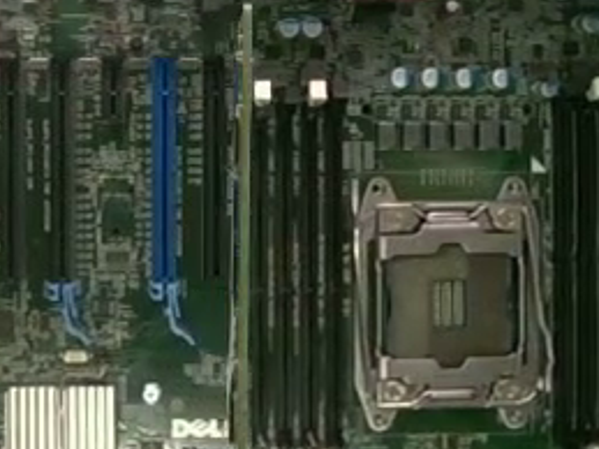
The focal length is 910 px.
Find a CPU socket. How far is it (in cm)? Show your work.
Pixel: (452, 295)
Endpoints: (450, 203), (453, 407)
Size in pixels = sqrt((453 - 450)**2 + (407 - 203)**2) = 204 px
Actual size ~ 8.2 cm
Depth = focal length * actual size / size in pixels = 910 * 8.2 / 204 = 36.6 cm
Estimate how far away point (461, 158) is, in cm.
37.2
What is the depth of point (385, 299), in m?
0.369
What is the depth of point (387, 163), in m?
0.372
